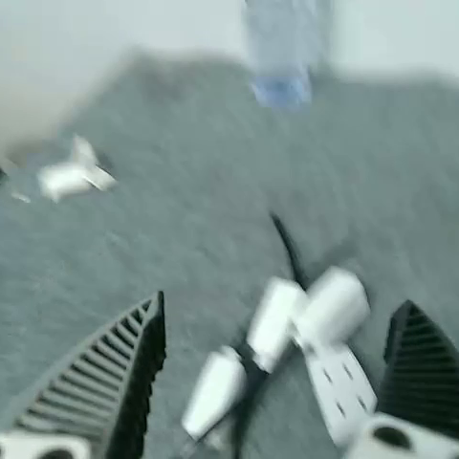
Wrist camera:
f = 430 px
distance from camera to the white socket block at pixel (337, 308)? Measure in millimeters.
~269 mm

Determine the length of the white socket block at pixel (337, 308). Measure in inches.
~2.3 in

